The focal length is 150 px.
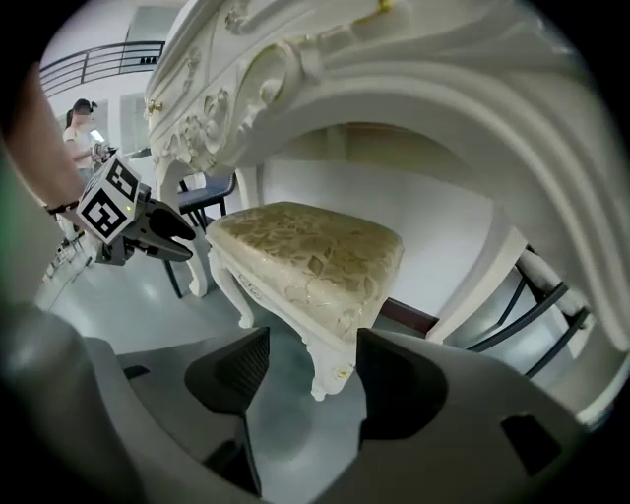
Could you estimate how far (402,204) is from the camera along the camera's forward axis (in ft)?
1.34

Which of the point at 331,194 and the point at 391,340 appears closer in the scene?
the point at 391,340

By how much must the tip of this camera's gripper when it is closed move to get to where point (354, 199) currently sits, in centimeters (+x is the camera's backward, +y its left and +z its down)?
(-37.5, -14.8, -24.1)

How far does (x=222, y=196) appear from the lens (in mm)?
607

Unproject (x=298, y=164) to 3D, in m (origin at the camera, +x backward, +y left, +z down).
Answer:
(-0.526, 0.058, -0.348)

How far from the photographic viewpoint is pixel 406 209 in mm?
409

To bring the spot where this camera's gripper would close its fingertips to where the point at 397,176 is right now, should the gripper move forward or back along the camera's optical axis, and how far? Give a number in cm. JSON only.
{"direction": "forward", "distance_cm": 27.7}

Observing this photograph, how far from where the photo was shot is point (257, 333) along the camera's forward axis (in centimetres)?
7.7

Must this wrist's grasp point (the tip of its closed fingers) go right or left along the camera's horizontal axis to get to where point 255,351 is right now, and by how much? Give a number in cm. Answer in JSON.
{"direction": "left", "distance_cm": 2.5}

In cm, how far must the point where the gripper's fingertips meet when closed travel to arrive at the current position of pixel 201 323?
68.9

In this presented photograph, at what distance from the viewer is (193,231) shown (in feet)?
0.84

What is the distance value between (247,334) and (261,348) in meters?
0.01

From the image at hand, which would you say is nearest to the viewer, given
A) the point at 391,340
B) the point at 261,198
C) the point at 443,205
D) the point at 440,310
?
the point at 391,340

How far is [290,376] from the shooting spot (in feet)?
1.29

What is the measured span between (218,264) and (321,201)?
1.349 feet

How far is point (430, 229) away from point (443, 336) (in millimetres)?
383

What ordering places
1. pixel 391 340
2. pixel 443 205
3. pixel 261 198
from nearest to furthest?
pixel 391 340
pixel 443 205
pixel 261 198

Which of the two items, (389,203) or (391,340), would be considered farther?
(389,203)

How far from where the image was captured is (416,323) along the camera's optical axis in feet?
1.72

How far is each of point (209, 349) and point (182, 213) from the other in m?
0.72

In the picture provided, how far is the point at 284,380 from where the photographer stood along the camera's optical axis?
0.38 meters

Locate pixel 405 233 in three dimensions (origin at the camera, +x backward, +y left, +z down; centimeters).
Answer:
(-44.1, -30.0, -6.7)

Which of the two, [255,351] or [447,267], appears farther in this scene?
[447,267]

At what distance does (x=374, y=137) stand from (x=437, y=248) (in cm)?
38.3

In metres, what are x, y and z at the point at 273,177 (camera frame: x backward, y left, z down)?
(-0.608, 0.181, -0.342)

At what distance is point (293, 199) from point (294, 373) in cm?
64.9

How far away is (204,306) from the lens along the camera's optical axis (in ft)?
1.95
